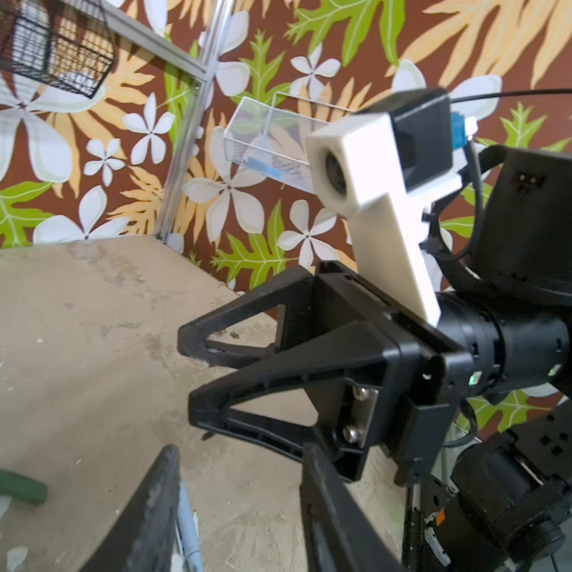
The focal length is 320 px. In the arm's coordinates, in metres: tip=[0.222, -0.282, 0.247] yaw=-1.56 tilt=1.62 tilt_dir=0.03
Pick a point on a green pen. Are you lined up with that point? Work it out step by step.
Green pen: pixel (2, 481)
Going straight down, the gripper lands: below the image
Error right in the image ~ -0.120 m
Error up in the image ~ 0.118 m
Image right, in the arm's axes = (cos(yaw), sin(yaw)) = (cos(-1.56), sin(-1.56)) = (0.011, -1.000)
Image up, in the arm's axes = (-sin(yaw), cos(yaw)) = (1.000, 0.011)
Move = error right * image right + error up * image up = -0.120 * (0.011, -1.000) + 0.118 * (1.000, 0.011) = (0.117, 0.121) m
Target = tip + move = (0.222, -0.282) + (0.117, 0.121) = (0.339, -0.161) m
Length of the move = sqrt(0.117**2 + 0.121**2) = 0.168 m
Lined up (within 0.02 m)? 0.168 >= 0.02, so no
